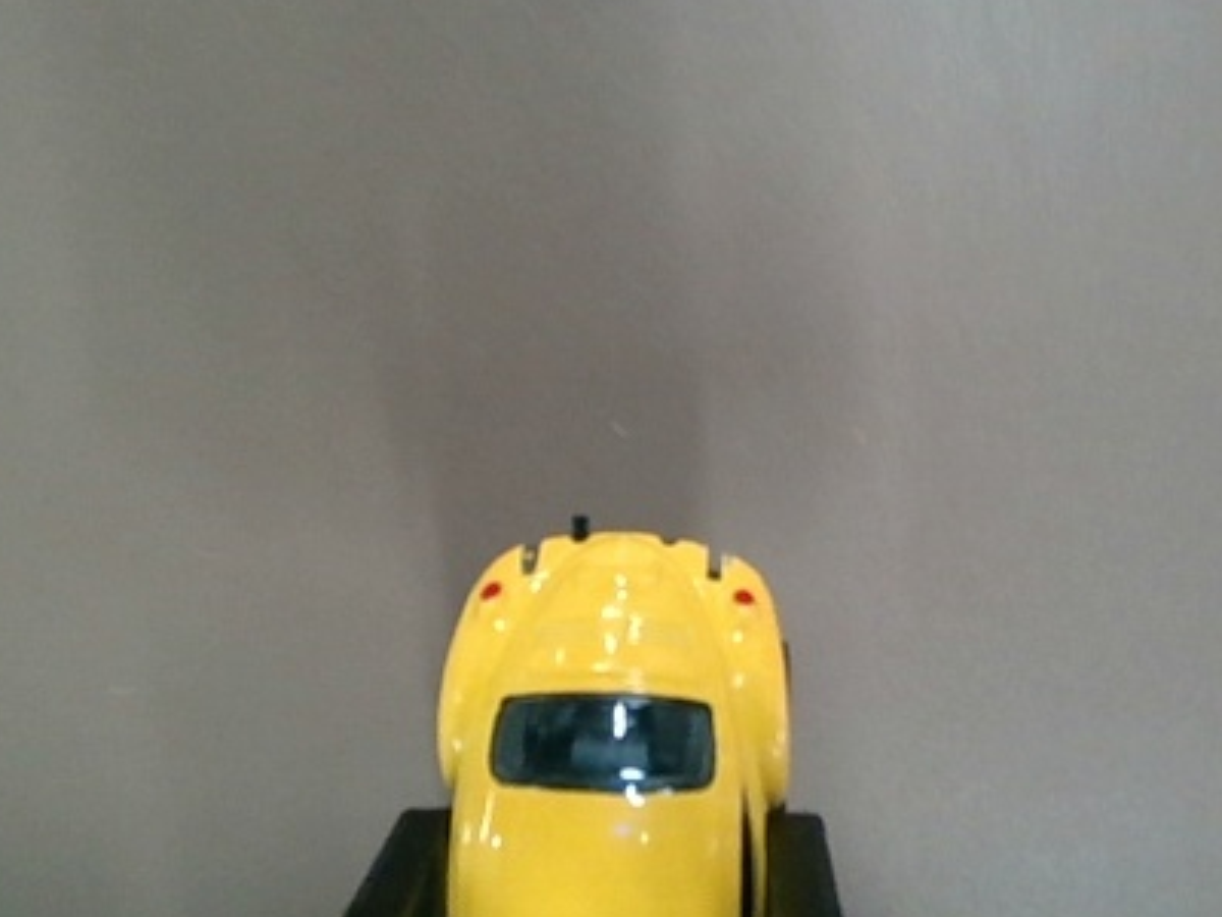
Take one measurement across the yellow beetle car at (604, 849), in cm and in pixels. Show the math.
Actual size ≈ 3.8 cm
Edge pixels: (450, 849), (765, 849)
Size in pixels = 765 − 450 = 315 px
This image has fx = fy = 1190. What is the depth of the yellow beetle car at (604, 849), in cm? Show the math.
Depth = focal length × actual size ÷ size in pixels = 1190 × 3.8 ÷ 315 = 14.4 cm
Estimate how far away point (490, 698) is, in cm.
14.6
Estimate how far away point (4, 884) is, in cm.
23.6
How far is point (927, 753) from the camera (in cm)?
22.0
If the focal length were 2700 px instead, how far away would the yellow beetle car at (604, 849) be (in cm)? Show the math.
Depth = focal length × actual size ÷ size in pixels = 2700 × 3.8 ÷ 315 = 32.6 cm
